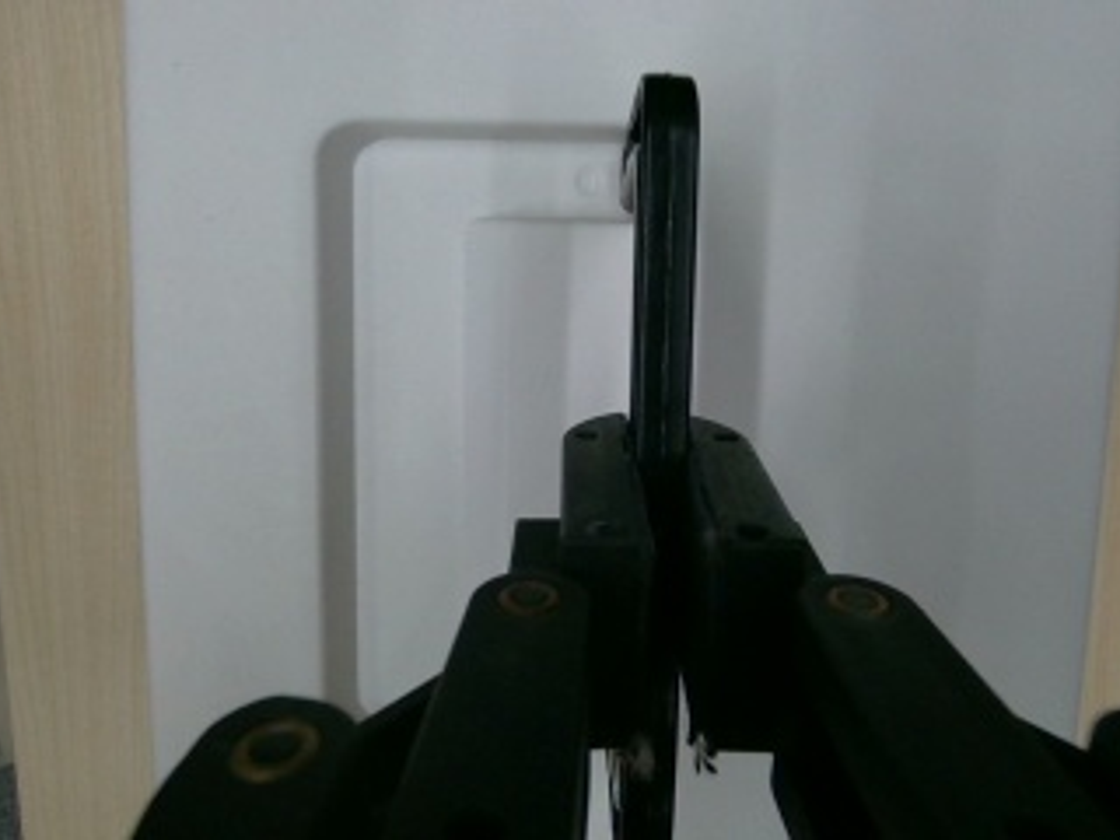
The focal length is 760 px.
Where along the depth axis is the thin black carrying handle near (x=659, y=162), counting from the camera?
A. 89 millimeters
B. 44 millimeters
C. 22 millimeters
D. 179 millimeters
A
